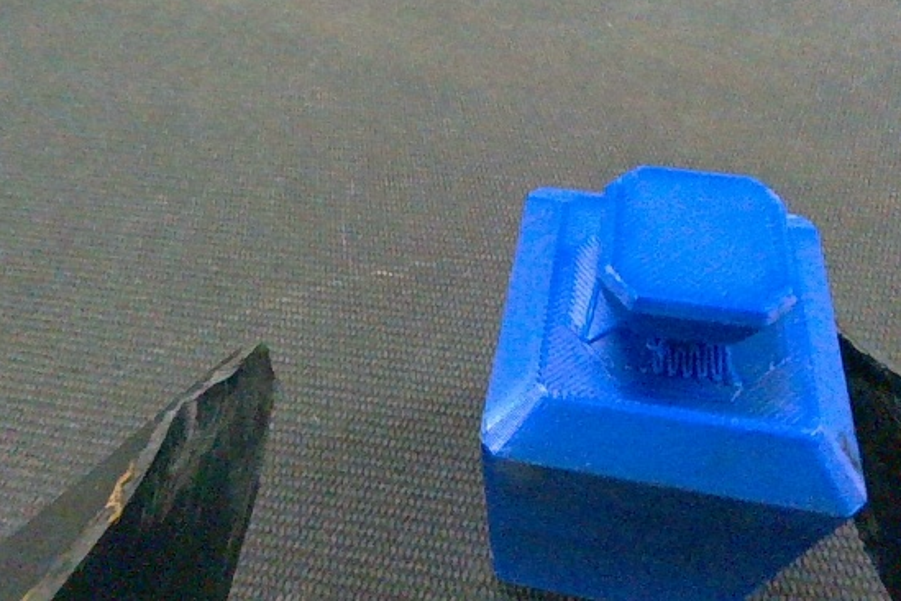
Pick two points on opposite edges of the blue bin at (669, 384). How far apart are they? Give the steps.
True size ≈ 4.0 cm
Edge pixels: (491, 384), (844, 384)
Size in pixels = 844 − 491 = 353 px
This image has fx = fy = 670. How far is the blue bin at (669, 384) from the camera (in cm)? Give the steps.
Depth = focal length × true size / size in pixels = 670 × 4.0 / 353 = 7.6 cm
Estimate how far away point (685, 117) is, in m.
0.227
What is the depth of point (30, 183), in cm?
21.1
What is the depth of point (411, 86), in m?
0.241
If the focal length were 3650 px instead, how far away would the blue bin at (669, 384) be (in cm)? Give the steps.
Depth = focal length × true size / size in pixels = 3650 × 4.0 / 353 = 41.4 cm
